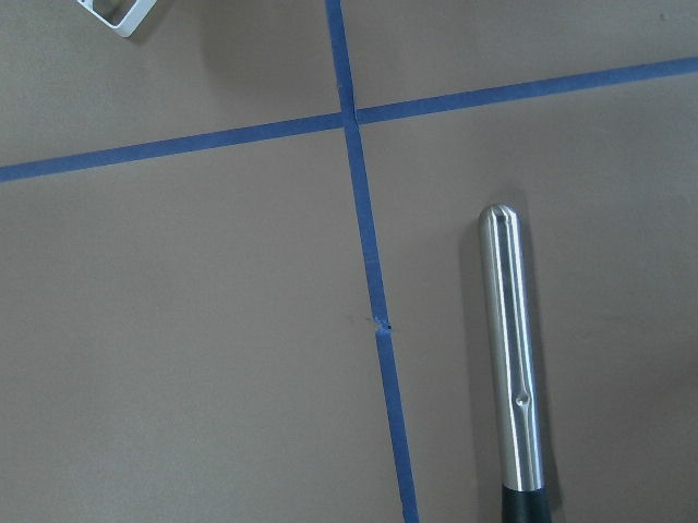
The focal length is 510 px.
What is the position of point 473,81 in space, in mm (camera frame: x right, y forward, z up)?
(79, 324, 117)

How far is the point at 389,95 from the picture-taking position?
32.5cm

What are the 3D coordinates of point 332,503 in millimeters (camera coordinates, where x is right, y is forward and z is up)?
(-11, 334, -158)

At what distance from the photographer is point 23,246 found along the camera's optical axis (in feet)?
1.10

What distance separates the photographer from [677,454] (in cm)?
32.6

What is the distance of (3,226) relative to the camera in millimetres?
335

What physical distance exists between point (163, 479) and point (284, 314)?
0.14m

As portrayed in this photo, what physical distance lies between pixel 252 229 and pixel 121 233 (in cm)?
8.6

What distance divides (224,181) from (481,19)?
0.639 ft

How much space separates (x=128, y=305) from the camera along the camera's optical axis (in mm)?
334

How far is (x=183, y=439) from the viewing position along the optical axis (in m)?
0.34

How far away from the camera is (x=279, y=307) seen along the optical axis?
0.33 m

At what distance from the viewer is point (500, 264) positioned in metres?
0.32

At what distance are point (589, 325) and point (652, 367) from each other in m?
0.05

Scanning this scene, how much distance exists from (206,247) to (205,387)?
0.301 ft

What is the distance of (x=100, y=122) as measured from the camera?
0.33 metres

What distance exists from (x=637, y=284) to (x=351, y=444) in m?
0.21

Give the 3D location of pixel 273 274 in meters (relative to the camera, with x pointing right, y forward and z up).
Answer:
(-0.050, 0.331, -0.006)
